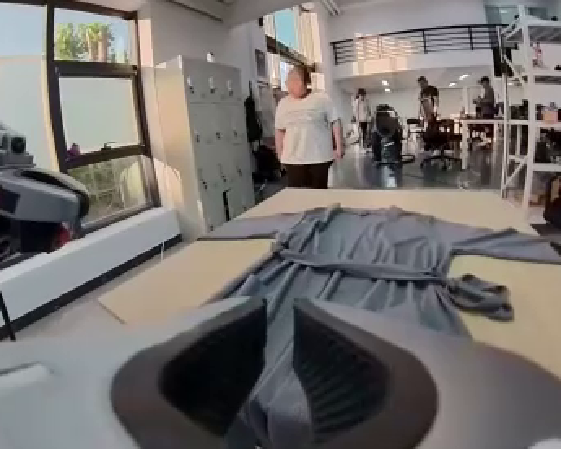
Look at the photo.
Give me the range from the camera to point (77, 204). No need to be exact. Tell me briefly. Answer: Estimated at 17 centimetres.
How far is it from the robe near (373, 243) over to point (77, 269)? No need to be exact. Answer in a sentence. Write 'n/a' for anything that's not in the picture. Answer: I'd say 216 centimetres.
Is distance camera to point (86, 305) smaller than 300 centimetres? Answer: Yes.
